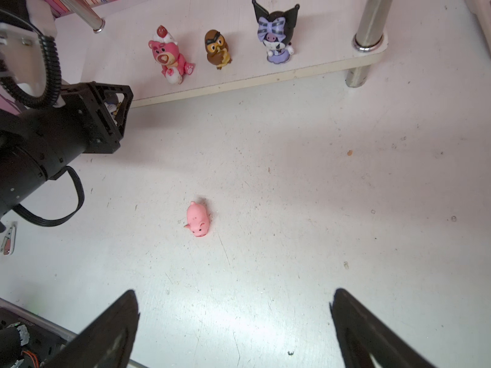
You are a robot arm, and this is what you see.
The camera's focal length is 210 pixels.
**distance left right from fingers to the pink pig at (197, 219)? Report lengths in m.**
left 0.056

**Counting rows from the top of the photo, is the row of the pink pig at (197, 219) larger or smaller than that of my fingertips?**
smaller

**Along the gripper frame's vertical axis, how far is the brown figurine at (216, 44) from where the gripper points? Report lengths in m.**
up 0.120

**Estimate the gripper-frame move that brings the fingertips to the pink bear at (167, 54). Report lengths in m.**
left 0.094, then up 0.110, then forward 0.267

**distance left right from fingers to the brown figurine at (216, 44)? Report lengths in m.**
left 0.025

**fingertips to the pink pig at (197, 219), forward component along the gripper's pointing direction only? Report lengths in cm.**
19.2

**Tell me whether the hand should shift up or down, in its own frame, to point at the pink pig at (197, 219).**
down

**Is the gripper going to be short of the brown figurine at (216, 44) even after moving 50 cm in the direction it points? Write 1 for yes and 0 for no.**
0

